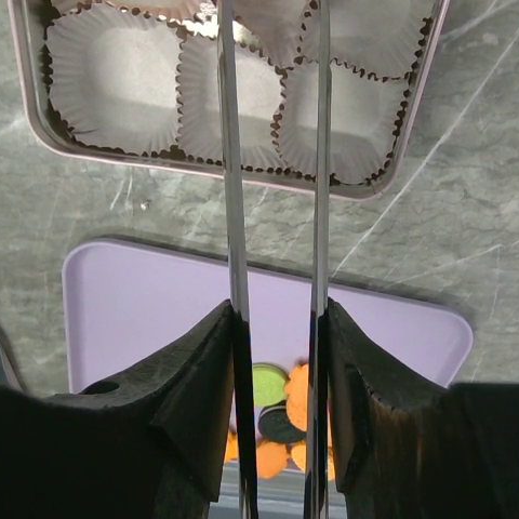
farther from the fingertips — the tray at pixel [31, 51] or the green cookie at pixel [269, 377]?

The green cookie

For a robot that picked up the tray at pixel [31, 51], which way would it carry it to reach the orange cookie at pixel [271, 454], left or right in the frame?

Right

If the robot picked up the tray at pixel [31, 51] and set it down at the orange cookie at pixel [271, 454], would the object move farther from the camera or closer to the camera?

Farther

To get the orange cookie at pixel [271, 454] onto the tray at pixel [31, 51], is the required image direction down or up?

Up

